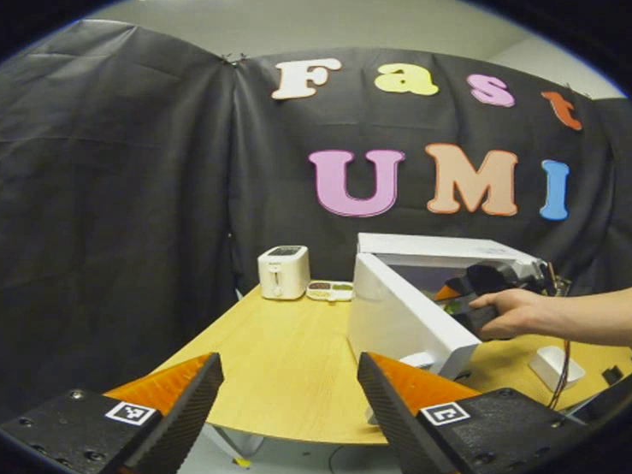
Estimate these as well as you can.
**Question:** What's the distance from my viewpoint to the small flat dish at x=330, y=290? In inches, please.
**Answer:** 35.5 inches

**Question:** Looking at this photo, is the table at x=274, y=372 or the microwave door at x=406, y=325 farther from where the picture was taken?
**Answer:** the table

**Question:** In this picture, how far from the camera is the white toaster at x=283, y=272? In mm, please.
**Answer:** 780 millimeters

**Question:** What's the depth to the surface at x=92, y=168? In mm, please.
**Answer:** 468 millimeters

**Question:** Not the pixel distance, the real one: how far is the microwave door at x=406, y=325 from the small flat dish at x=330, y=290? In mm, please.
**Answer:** 630 millimeters

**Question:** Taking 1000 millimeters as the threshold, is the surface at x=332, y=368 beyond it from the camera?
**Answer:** nope

